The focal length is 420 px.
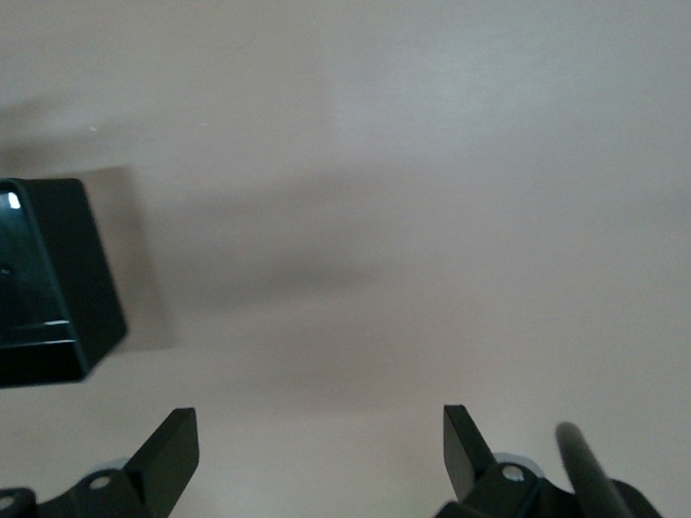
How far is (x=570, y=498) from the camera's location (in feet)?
0.333

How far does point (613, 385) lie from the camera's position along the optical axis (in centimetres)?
53.9

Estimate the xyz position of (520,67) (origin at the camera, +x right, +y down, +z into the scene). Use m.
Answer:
(0.184, -0.207, 0.443)

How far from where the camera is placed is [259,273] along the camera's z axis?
53.9cm

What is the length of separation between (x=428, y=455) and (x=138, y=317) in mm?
452

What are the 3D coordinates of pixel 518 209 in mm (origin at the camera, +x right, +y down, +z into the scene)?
(199, -59, 486)

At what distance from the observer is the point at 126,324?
1.892 feet

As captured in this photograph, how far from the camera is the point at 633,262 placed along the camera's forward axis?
491 mm

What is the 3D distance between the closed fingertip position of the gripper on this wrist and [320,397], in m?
0.443

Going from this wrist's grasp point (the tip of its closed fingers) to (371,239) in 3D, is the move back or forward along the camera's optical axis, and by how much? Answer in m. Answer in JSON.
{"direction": "forward", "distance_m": 0.348}

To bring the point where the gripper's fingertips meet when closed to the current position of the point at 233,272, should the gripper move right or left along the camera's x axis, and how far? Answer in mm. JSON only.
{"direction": "left", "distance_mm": 138}

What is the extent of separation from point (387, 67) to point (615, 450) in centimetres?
58.3

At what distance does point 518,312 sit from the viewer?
1.713ft

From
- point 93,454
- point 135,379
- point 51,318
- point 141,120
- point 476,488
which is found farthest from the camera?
point 93,454

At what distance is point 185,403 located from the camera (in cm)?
61.0

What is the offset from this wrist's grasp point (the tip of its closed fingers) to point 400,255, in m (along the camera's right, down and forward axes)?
(0.074, -0.066, 0.351)

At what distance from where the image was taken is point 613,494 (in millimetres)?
92

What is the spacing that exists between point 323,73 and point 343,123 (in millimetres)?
58

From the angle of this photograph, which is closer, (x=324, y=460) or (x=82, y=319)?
(x=82, y=319)

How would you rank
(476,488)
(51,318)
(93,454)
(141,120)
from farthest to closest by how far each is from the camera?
(93,454) > (51,318) > (141,120) > (476,488)

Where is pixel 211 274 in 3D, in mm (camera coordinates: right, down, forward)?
(-179, 18, 546)

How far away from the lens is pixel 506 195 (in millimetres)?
483

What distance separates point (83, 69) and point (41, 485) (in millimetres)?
656

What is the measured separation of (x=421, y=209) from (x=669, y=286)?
0.312 m

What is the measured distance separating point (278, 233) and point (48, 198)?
0.250 m

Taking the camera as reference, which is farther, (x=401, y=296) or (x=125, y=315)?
(x=125, y=315)

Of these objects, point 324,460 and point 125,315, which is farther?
point 324,460
